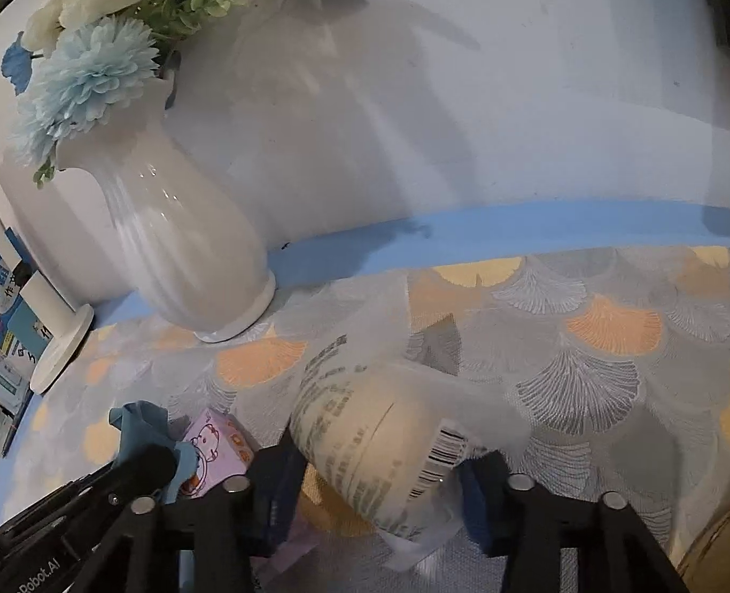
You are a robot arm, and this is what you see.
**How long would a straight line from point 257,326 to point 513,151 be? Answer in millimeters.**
222mm

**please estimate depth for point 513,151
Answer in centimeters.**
21.1cm

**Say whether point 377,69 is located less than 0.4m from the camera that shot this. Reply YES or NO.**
YES

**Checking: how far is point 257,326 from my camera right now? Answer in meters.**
0.203m

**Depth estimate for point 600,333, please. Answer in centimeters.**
12.6cm

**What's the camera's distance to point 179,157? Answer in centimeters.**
15.4cm

